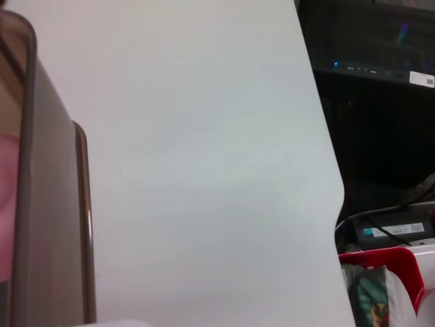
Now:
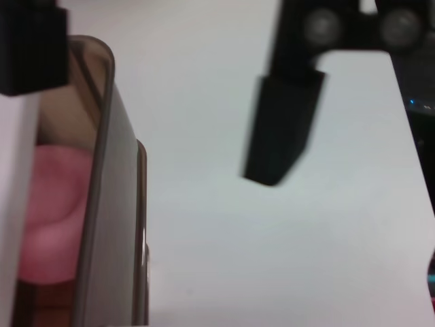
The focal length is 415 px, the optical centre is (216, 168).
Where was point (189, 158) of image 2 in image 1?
[94, 139]
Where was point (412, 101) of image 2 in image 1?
[336, 63]
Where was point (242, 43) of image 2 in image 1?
[145, 13]
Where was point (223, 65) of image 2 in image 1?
[126, 37]
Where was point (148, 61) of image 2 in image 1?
[43, 37]
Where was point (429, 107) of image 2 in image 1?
[352, 68]
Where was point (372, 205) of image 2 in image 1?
[281, 172]
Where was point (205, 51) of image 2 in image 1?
[106, 23]
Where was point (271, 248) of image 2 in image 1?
[183, 225]
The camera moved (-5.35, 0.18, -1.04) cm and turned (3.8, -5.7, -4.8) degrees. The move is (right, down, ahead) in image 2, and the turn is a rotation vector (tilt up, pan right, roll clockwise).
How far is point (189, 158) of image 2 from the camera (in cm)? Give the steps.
Same point in image 1: (94, 139)
Lens distortion: small
Without the rotation = (94, 139) rotated by (-3.8, 5.7, 4.8) degrees = (140, 159)
Parallax in x = 140 − 189 = -49 px
Pixels from centre = 140 − 216 = -76 px
Depth = (focal length × move right − pixels from centre × move ahead) / parallax = (415 × (-5.35) − (-76) × (-1.04)) / (-49) = (-2220.25 − 79.04) / (-49) = -2299.29 / (-49) = 46.9 cm
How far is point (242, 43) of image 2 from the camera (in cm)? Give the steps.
Same point in image 1: (145, 13)
Lens distortion: small
Without the rotation = (145, 13) rotated by (-3.8, 5.7, 4.8) degrees = (200, 42)
Parallax in x = 200 − 242 = -42 px
Pixels from centre = 200 − 216 = -16 px
Depth = (focal length × move right − pixels from centre × move ahead) / parallax = (415 × (-5.35) − (-16) × (-1.04)) / (-42) = (-2220.25 − 16.64) / (-42) = -2236.89 / (-42) = 53.3 cm
